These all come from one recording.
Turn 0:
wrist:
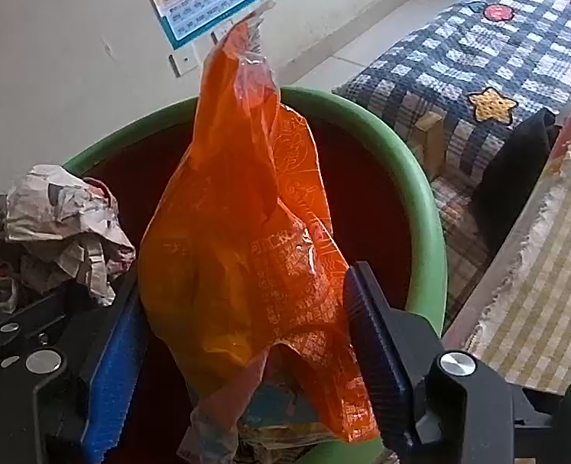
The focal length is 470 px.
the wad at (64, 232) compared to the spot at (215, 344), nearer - The spot at (215, 344).
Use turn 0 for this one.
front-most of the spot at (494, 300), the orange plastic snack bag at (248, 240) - The orange plastic snack bag at (248, 240).
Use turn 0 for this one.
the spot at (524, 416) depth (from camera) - 7.4 cm.
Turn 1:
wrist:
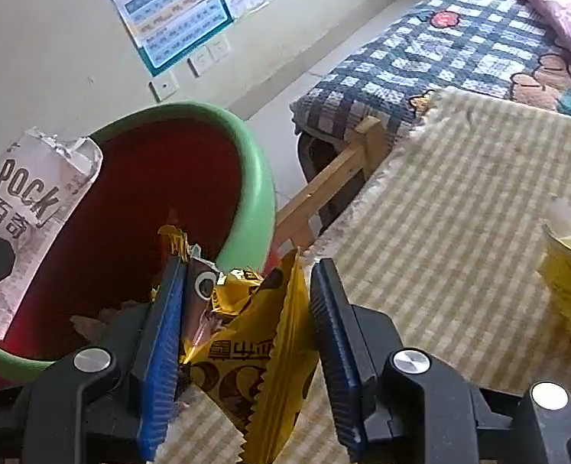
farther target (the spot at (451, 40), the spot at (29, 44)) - The spot at (29, 44).
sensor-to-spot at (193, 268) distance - 11.8 cm.
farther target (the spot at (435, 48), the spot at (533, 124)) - The spot at (435, 48).
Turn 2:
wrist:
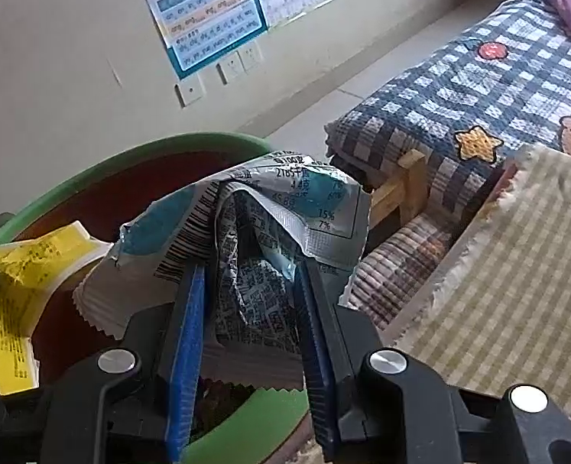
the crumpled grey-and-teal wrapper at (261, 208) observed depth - 11.3 cm.
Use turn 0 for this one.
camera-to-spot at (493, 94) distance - 76.7 cm.
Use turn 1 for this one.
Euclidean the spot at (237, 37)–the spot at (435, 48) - 95.8 cm.
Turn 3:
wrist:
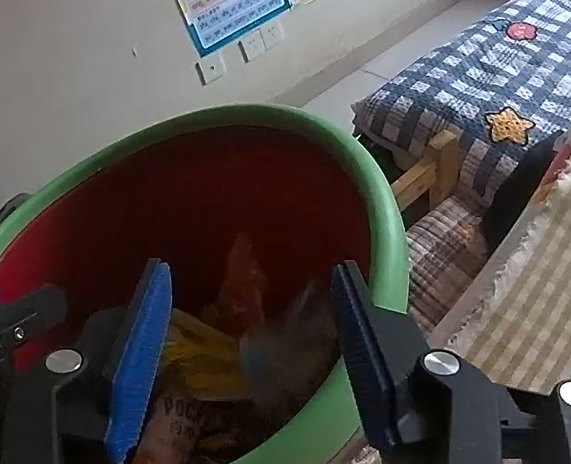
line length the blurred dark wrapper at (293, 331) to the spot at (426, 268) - 43.6 cm.
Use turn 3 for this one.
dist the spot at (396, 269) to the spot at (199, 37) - 142.5 cm.
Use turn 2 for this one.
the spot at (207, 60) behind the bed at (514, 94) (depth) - 65.5 cm.
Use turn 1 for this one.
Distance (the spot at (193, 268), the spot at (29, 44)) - 142.5 cm.
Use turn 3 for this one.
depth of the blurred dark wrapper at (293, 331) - 30.8 cm.
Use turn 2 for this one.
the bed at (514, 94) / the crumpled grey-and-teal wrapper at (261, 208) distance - 93.6 cm.
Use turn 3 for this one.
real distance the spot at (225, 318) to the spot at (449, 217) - 51.8 cm.
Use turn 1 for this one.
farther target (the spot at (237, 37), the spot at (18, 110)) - The spot at (237, 37).
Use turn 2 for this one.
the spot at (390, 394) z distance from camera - 7.3 cm.
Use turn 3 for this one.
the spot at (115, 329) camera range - 9.0 cm.
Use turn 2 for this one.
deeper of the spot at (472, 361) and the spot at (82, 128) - The spot at (82, 128).
